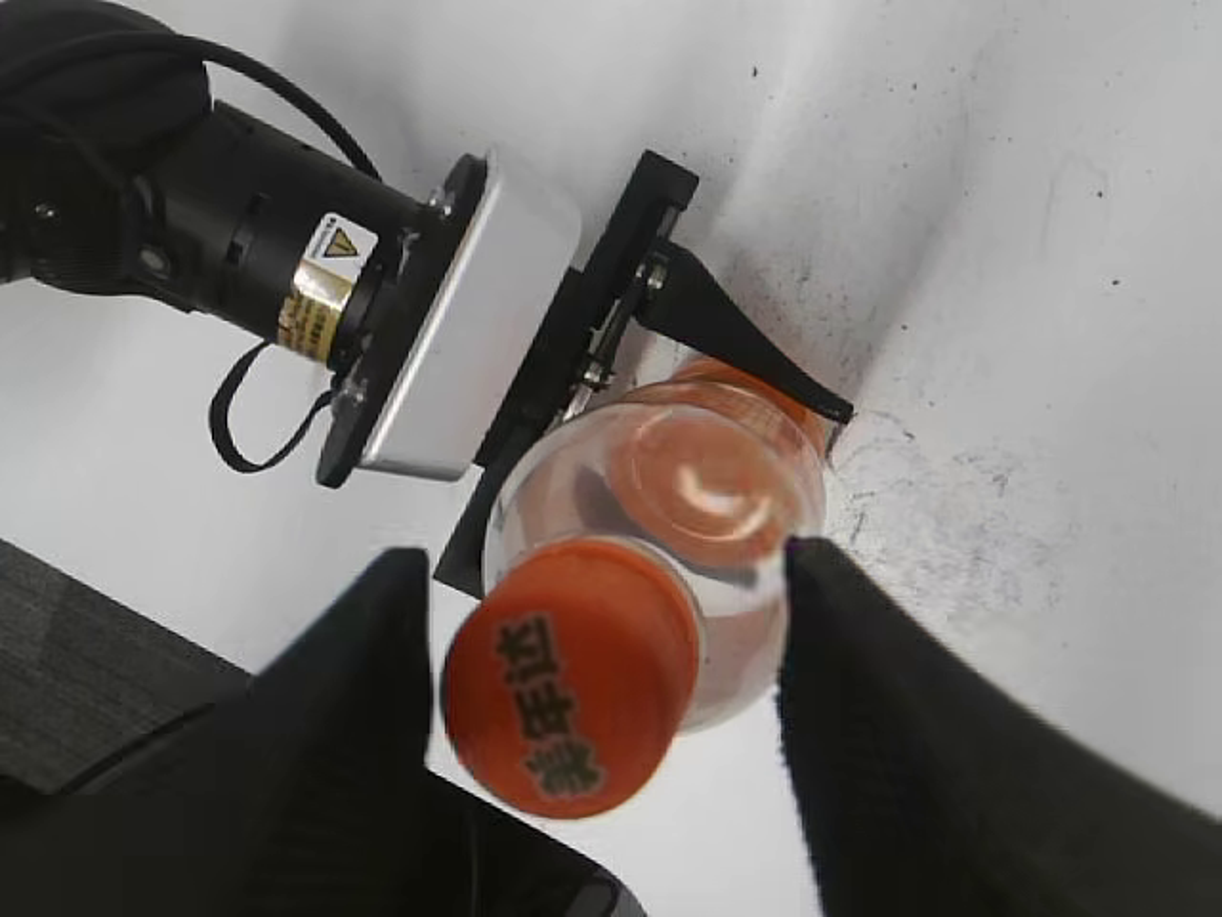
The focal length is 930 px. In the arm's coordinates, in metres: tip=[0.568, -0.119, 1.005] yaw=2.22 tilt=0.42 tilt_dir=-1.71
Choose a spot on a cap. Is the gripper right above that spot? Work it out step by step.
Cap: pixel (569, 671)
Going straight down, the gripper lands at: (606, 621)
Error right in the picture ≈ 0.003 m
Error up in the picture ≈ 0.003 m
Picture right, in the arm's axes = (cos(yaw), sin(yaw)) = (cos(2.22), sin(2.22)) = (-0.605, 0.797)
Picture up, in the arm's axes = (-sin(yaw), cos(yaw)) = (-0.797, -0.605)
Move = error right × picture right + error up × picture up = 0.003 × (-0.605, 0.797) + 0.003 × (-0.797, -0.605) = (-0.004, 0.001) m
Target = tip + move = (0.568, -0.119) + (-0.004, 0.001) = (0.564, -0.118) m
Distance to move = √((-0.004)² + 0.001²) = 0.004 m
Lined up (within 0.02 m)? 0.004 < 0.02, so yes
